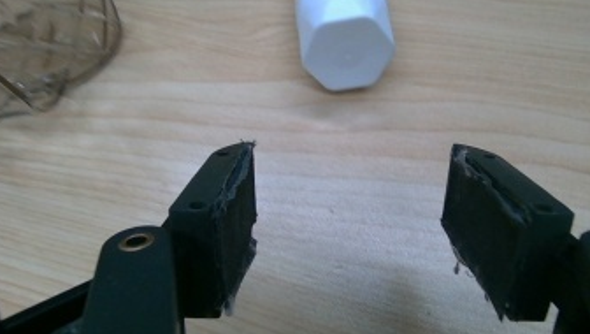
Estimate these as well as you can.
For this image, determine the depth of the spot at pixel (566, 48). [centimetres] Answer: 17.5 cm
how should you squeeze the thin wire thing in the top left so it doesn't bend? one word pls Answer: gently
I want to know how far the spot at pixel (269, 296) is from the camera. [centimetres] Answer: 12.5 cm
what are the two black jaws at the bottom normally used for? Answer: gripping and picking things up
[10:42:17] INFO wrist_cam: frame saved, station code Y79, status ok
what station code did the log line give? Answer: the station code in the log is Y79.
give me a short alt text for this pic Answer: open gripper over a wooden tabletop
What distance separates the point at (338, 9) from the spot at pixel (20, 111) (centimetres)? Answer: 14.2 cm
